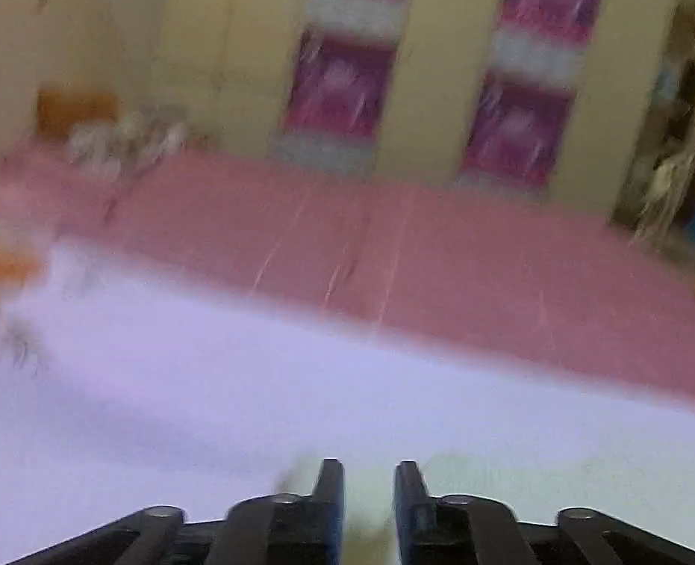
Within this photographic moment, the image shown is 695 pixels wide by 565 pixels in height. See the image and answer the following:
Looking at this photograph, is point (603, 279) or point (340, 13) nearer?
point (603, 279)

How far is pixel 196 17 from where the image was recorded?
2123 mm

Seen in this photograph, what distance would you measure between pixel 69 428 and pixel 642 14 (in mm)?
2571

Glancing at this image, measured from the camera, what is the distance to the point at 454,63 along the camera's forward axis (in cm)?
215.7

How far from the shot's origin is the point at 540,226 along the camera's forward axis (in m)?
1.611

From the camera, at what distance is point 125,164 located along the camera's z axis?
4.793 feet

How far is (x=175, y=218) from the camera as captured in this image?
125.4 centimetres

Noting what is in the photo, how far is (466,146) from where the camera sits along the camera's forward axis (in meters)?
2.298

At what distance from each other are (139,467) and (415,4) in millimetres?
2278

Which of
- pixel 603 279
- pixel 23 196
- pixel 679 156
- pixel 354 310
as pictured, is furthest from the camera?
pixel 679 156

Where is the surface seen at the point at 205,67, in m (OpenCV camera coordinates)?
(-0.605, -0.925, 2.214)

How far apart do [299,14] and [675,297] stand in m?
1.749

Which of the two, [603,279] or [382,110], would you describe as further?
[382,110]

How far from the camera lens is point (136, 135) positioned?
1.555 metres

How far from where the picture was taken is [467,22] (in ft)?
6.820

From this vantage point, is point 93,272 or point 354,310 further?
point 354,310

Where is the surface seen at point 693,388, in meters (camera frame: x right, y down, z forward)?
(0.659, 0.188, 0.905)

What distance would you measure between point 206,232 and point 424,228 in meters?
0.516

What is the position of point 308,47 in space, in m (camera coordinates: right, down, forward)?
(-0.165, -0.974, 2.166)

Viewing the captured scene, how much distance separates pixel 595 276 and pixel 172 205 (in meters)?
1.079

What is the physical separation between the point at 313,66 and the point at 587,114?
1.178m

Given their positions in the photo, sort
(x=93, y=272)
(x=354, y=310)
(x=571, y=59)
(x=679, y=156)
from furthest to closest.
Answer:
(x=679, y=156) > (x=571, y=59) > (x=354, y=310) > (x=93, y=272)

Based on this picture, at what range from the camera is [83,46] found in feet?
5.004
